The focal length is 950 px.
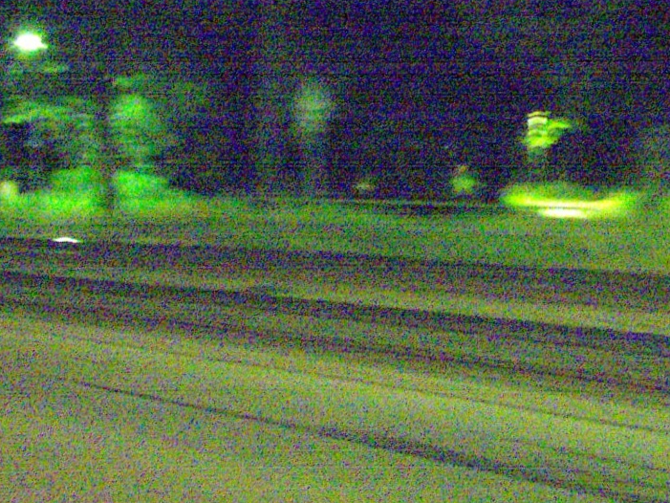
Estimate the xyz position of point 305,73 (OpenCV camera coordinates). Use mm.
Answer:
(-826, -4872, 26470)

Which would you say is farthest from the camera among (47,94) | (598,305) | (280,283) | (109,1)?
(47,94)

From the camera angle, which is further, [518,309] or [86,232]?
[86,232]

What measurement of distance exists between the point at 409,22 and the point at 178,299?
15321 millimetres

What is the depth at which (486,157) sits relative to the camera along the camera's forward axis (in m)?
35.8

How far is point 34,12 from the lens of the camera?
75.1 ft

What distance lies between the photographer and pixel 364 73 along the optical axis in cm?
2756

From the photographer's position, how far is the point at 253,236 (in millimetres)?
18920

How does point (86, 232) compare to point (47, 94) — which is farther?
point (47, 94)

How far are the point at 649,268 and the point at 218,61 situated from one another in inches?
1039

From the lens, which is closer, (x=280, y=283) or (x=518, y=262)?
(x=280, y=283)

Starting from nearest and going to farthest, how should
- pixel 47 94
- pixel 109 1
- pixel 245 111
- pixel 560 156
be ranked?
pixel 109 1
pixel 47 94
pixel 245 111
pixel 560 156

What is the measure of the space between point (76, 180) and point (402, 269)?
88.3ft

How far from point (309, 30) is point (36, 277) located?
1615 centimetres

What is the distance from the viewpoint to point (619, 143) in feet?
153

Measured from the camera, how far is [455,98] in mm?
27720

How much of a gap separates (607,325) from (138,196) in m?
26.9

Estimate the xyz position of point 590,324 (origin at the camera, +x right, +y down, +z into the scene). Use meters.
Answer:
(2.65, 0.73, 9.93)

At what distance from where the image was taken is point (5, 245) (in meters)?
20.4

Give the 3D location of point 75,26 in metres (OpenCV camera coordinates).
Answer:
(-6.11, -5.18, 22.33)

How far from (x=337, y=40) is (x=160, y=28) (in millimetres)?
6611

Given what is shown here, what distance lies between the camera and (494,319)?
10437 mm

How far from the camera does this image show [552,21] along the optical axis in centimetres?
1670
